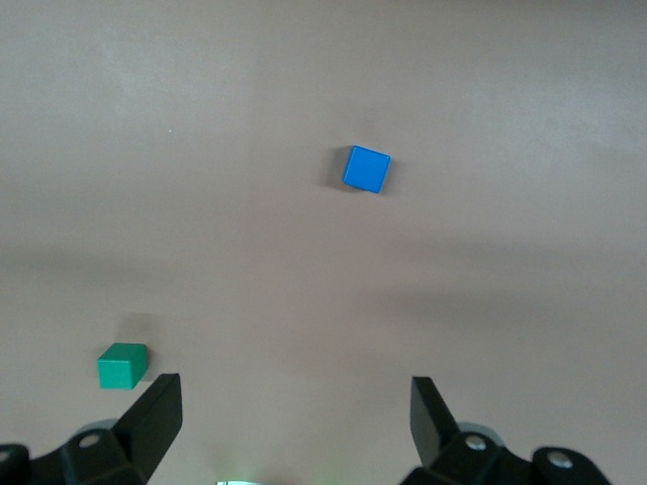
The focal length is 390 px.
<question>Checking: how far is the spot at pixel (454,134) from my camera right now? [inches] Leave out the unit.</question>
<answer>21.1</answer>
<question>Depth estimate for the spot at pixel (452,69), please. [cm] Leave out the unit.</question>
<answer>51.4</answer>
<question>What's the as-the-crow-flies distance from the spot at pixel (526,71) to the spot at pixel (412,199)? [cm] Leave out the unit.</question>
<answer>22.4</answer>
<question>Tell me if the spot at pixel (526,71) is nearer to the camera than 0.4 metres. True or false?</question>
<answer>False.</answer>
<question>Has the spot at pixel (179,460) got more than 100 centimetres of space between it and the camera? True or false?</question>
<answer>False.</answer>
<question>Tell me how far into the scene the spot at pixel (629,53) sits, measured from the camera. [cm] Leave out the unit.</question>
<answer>51.2</answer>
